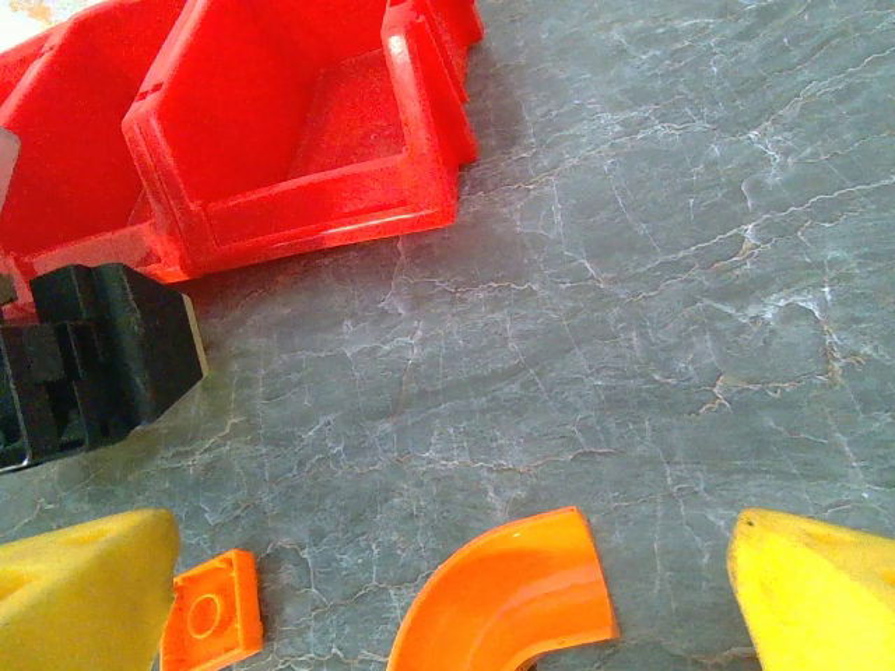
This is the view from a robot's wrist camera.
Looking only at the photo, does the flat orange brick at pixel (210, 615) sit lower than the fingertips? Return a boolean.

True

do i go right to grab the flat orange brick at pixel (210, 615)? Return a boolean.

False

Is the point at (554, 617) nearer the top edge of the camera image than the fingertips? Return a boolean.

False

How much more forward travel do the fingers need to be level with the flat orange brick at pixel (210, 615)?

51 millimetres

